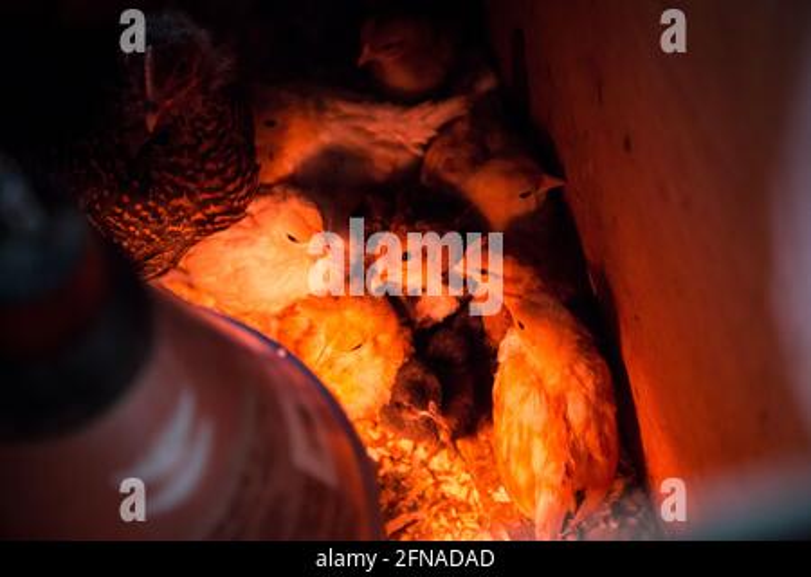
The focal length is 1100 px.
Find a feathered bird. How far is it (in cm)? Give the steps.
Position in the image: (552, 413)
Edges: (539, 293), (559, 534)
Size in pixels = √((559 − 539)² + (534 − 293)²) = 242 px
Actual size ≈ 12.0 cm
Distance from the camera = focal length × actual size ÷ size in pixels = 1100 × 12.0 ÷ 242 = 54.5 cm
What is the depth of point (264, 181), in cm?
61.7
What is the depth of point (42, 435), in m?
0.316
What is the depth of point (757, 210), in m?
0.394
